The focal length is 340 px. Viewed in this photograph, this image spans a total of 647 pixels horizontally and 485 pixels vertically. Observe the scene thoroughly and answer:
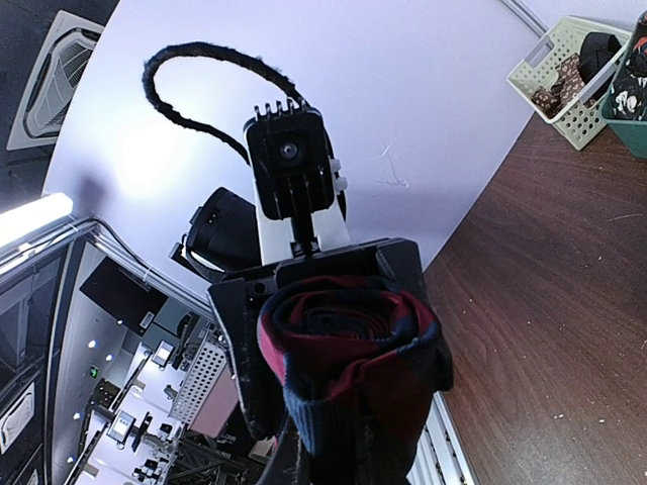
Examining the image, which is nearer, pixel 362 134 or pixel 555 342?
pixel 555 342

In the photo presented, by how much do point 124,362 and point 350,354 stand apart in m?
6.00

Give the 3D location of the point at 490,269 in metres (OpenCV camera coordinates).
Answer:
(0.268, 0.048, 0.524)

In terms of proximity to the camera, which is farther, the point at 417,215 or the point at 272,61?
the point at 417,215

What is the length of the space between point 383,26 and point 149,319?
93.4 cm

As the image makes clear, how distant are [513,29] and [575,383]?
0.74 meters

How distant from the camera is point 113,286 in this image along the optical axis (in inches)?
31.96

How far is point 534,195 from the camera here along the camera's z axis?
0.51 metres

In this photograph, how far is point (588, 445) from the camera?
0.22 meters

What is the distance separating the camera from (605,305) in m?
0.29

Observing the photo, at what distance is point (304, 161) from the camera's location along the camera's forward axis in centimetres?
15.8

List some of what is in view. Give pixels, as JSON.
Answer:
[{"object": "tie", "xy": [344, 354]}]

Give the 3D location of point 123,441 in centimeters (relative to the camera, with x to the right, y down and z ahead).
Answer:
(-201.1, 197.2, 255.3)

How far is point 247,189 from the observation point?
2.343ft

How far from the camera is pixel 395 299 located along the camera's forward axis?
12.1 cm

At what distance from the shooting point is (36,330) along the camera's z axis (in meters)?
3.05

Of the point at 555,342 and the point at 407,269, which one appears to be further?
the point at 555,342
